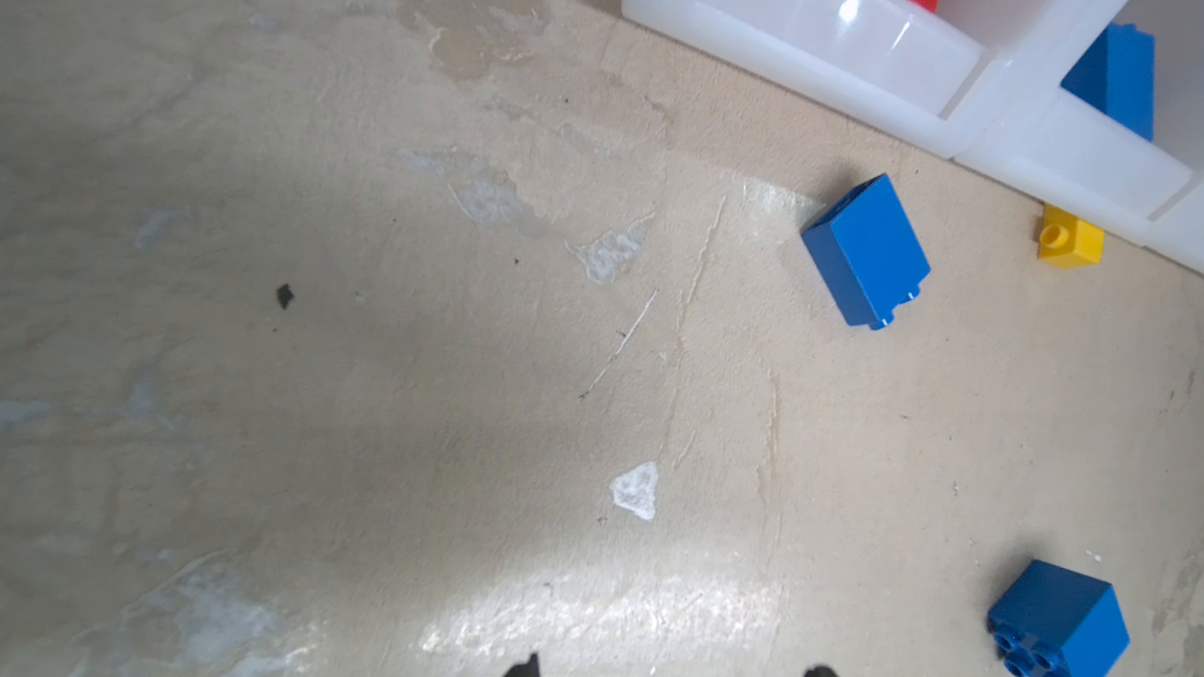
- If the yellow brick at (1070, 243) and the dark blue lego at (863, 243) traded places, would the dark blue lego at (863, 243) end up to the right or left of the yellow brick at (1070, 243)?
- Right
- Taking x as the pixel column, increasing rightward, which object would argmin over x return: the blue brick at (1110, 76) or the dark blue lego at (863, 243)?
- The dark blue lego
- If a loop walks image rows from top to bottom, which of the blue brick at (1110, 76) or the dark blue lego at (863, 243) does it hit first?
- The blue brick
- After spinning the image a full circle, would the yellow brick at (1070, 243) lie right or left of centre?
- Right
